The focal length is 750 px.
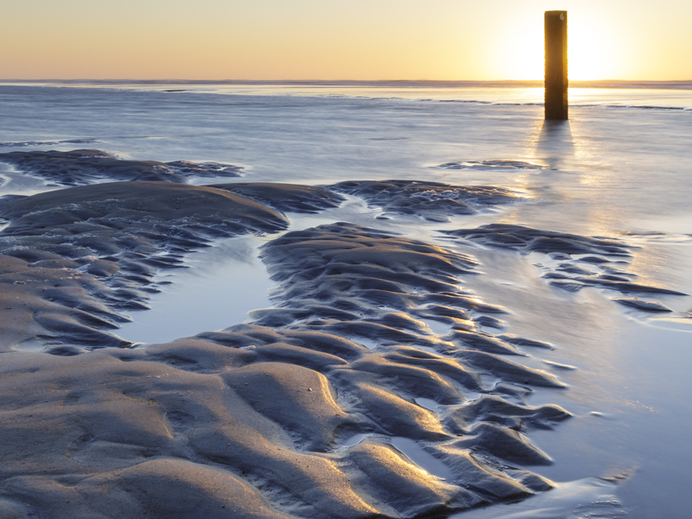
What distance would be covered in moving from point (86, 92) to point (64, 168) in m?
50.6

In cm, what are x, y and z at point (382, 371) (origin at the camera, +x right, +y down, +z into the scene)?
(17, 51, 341)

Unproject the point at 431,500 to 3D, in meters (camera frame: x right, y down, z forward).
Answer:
(0.27, 0.76, 2.36)

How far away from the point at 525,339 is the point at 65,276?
9.88 ft

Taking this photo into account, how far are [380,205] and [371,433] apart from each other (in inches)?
233

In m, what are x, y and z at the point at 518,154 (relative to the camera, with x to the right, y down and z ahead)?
(3.29, -2.00, 13.93)

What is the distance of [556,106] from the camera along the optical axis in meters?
19.4

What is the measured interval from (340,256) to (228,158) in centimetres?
864

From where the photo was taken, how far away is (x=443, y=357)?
3.62m

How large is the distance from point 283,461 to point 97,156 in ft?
36.0

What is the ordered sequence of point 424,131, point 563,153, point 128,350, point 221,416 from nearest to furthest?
point 221,416, point 128,350, point 563,153, point 424,131

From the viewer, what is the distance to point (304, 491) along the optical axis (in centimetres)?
238

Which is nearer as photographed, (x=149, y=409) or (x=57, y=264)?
(x=149, y=409)

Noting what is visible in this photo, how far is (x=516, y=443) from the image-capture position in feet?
9.05

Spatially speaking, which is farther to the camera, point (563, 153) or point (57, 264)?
point (563, 153)

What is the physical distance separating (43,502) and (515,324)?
2.70 m

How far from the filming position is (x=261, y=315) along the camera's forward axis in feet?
14.5

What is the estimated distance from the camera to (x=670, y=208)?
8223 mm

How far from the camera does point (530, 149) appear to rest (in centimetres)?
1482

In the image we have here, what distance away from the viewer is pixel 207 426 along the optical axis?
9.14ft

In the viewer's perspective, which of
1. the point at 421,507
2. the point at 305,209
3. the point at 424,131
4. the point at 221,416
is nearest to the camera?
the point at 421,507

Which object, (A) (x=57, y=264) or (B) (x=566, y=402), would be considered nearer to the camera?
(B) (x=566, y=402)

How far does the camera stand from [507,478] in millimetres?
2508
